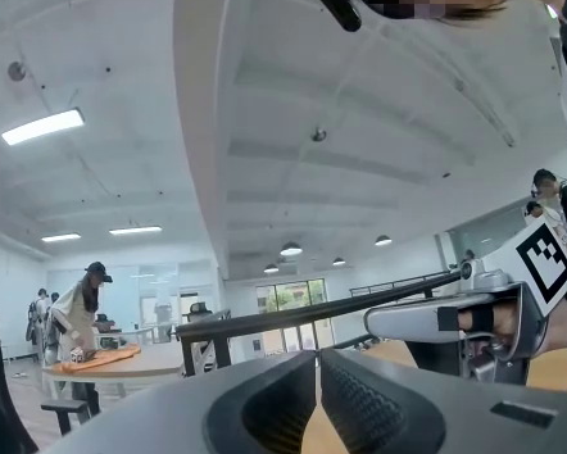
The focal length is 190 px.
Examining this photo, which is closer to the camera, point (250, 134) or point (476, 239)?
point (250, 134)

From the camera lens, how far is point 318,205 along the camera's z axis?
5584 mm

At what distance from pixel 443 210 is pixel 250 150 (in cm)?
580.0

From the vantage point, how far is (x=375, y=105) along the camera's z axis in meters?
2.71

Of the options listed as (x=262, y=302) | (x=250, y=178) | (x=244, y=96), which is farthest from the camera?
(x=262, y=302)

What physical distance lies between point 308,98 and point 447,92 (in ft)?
7.52

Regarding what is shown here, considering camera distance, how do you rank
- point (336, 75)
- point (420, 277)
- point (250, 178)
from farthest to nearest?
point (420, 277) > point (250, 178) > point (336, 75)

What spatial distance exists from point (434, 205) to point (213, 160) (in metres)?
6.49

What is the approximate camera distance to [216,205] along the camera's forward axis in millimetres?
2310

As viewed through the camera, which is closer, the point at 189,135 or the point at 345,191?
the point at 189,135

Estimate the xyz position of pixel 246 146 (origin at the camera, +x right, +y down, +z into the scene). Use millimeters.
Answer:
(-695, -1481, 3550)

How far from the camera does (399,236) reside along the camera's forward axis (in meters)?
6.17

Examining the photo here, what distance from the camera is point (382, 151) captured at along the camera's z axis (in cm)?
381.6

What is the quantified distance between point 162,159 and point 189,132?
110.90 inches

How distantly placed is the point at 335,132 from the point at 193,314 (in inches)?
162.75

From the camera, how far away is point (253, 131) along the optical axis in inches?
127.26

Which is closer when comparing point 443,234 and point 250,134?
point 250,134

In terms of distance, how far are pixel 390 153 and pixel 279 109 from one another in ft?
8.68

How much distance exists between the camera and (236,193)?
15.905 ft

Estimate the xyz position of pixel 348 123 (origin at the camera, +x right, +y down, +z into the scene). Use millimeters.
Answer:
(1073, -1856, 3130)

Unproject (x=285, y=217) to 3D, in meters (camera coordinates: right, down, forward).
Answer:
(0.054, -0.301, 6.045)

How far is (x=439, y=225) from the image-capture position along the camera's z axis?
196.03 inches

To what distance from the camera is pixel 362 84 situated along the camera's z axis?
7.762 ft
